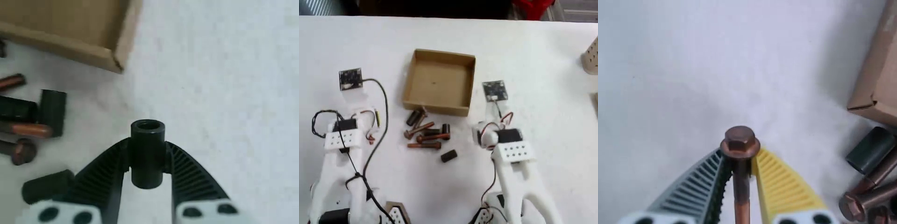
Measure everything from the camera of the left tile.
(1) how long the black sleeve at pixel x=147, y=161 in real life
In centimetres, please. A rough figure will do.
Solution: Maybe 4 centimetres.
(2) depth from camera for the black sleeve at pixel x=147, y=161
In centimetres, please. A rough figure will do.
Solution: Roughly 11 centimetres from the viewpoint.
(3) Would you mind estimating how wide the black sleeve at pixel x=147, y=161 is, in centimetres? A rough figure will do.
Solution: Something like 2 centimetres.
